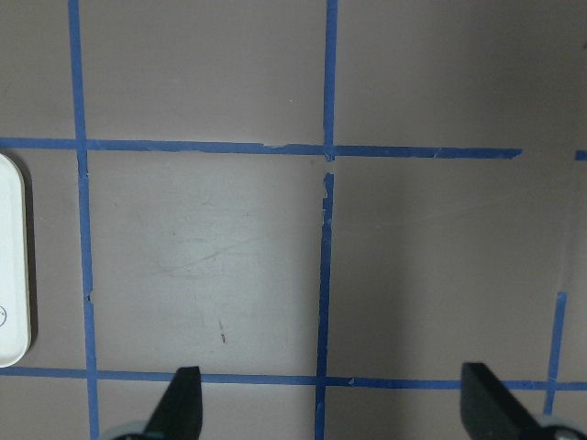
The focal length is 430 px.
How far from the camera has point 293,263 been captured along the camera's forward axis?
0.427 meters

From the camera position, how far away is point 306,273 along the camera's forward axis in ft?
1.405

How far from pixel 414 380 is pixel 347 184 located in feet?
0.714

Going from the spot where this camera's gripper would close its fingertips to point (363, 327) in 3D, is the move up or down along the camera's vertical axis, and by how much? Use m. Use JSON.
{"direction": "down", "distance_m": 0.051}

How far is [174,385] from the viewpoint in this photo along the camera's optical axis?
13.1 centimetres

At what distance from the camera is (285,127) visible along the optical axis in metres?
0.407

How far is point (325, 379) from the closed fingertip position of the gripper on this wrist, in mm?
305

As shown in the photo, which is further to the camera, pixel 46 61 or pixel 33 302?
pixel 33 302

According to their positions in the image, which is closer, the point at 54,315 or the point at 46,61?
the point at 46,61

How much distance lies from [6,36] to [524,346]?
591 mm

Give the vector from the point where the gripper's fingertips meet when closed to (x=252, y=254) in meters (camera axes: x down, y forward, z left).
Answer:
(-0.025, 0.266, 0.056)

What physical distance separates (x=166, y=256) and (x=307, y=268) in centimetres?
14.2

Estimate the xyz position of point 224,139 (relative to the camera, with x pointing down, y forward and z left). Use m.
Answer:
(-0.079, 0.409, 0.069)

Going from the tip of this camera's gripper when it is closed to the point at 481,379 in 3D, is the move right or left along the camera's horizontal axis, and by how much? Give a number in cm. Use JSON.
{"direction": "right", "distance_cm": 4.5}

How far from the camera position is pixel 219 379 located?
44.7cm

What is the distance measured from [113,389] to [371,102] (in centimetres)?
39.6

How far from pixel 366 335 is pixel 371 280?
0.192 ft

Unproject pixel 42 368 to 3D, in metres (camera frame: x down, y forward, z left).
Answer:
(0.154, 0.447, 0.267)

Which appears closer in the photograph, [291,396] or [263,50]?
[263,50]

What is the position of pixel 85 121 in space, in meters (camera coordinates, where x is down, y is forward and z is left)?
(-0.096, 0.408, 0.202)

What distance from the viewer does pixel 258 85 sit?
40.1 cm

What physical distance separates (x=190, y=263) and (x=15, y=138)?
0.207m

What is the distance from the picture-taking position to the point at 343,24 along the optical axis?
0.392 meters

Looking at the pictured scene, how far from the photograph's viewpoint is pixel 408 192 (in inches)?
16.32

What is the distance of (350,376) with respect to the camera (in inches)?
17.49
